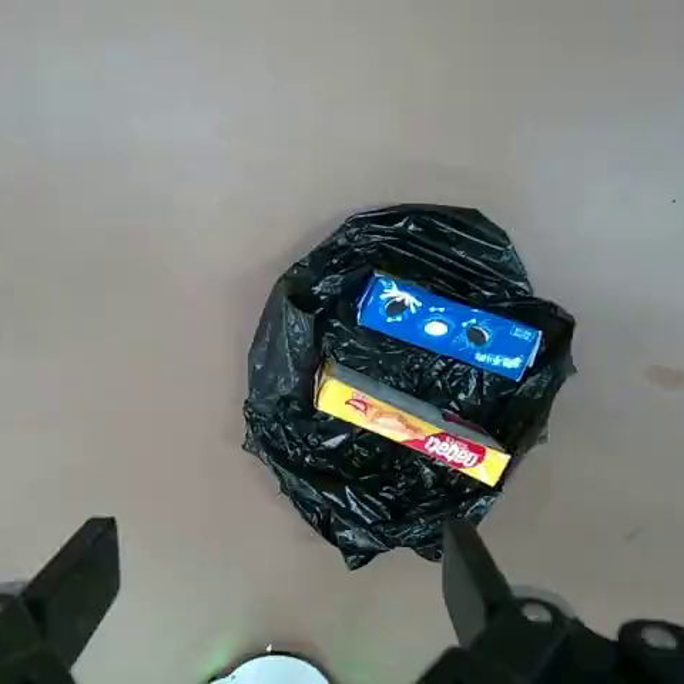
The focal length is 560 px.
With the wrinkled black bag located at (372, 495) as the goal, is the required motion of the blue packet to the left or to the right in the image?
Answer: Left
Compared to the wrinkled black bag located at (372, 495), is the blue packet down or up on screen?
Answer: Up
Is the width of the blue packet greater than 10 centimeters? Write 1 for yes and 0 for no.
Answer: 0
